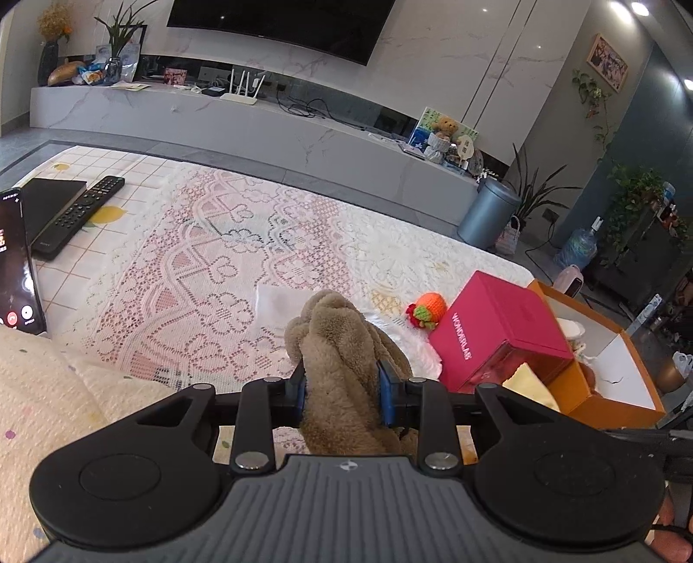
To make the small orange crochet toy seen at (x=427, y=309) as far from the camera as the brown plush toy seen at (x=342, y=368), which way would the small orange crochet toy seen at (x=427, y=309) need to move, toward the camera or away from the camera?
toward the camera

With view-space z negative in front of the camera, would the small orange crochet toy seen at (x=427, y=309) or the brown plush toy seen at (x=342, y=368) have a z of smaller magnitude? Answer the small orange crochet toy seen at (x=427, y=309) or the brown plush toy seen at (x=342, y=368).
the brown plush toy

